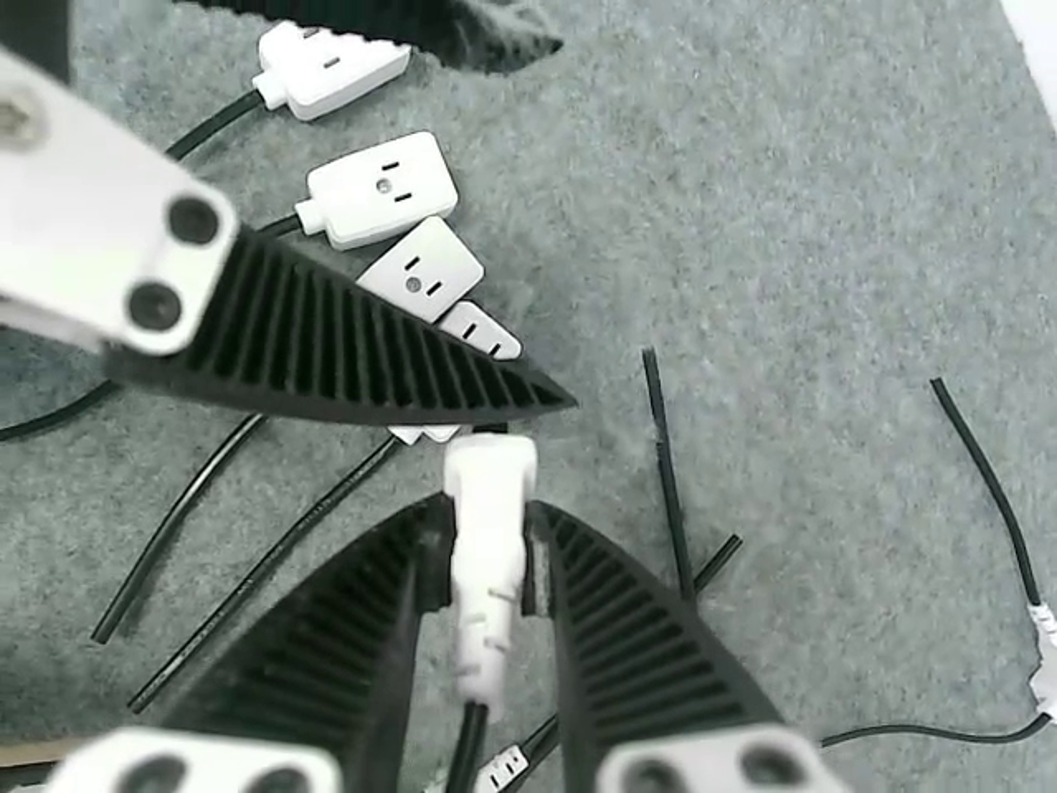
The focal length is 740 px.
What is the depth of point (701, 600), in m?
0.325
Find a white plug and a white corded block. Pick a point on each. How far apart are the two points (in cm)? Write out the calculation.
White plug: at (372, 194), depth ≈ 27.5 cm
White corded block: at (489, 470), depth ≈ 13.1 cm
Difference in the image plane ≈ 10.3 cm
Depth difference = 27.5 - 13.1 = 14.4 cm
Total distance = √(difference in the image plane² + depth difference²) = √(10.3² + 14.4²) = 17.7 cm
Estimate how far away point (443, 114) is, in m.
0.302
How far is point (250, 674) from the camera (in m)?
0.087
